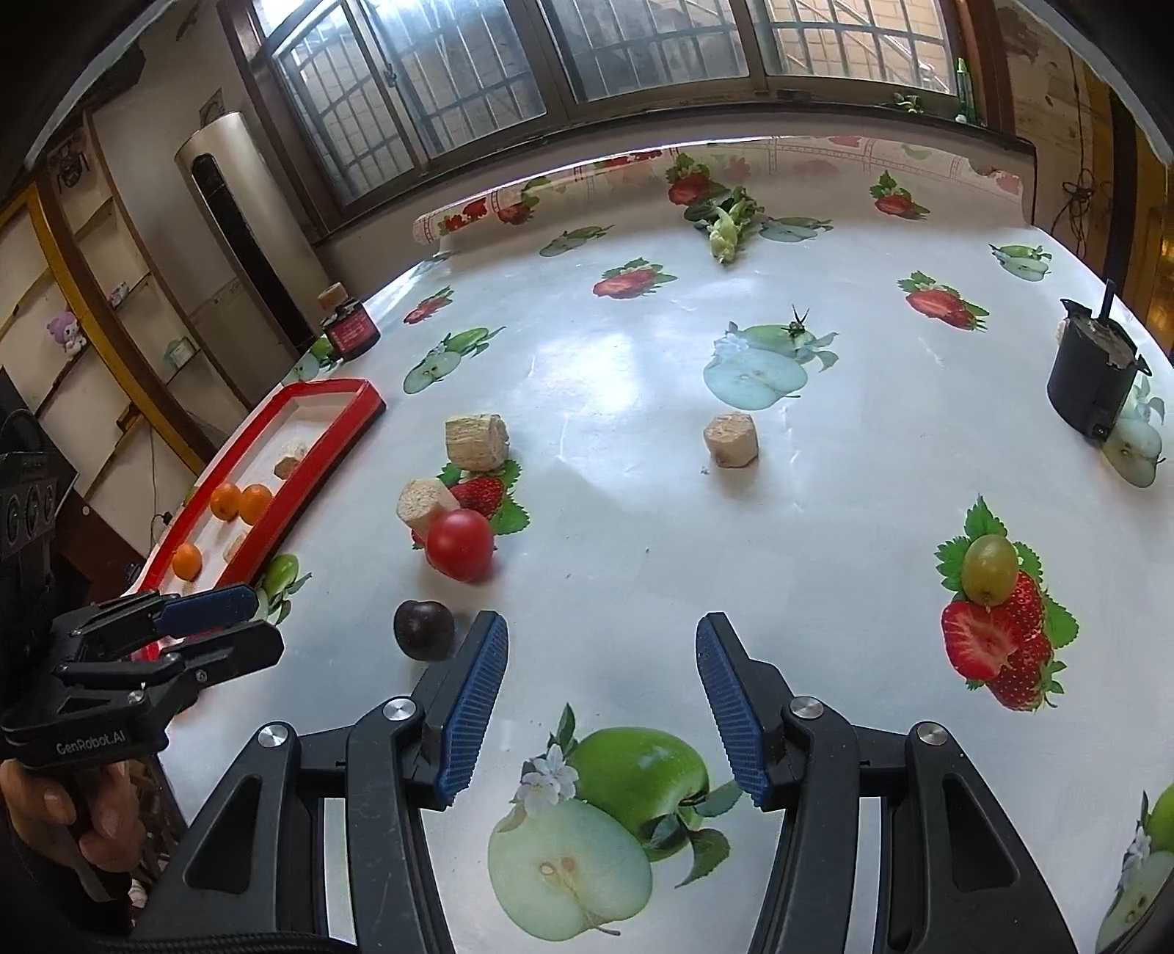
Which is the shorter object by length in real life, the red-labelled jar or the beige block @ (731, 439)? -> The beige block.
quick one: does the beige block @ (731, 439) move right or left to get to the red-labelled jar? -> Left.
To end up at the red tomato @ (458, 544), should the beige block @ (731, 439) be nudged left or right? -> Left.
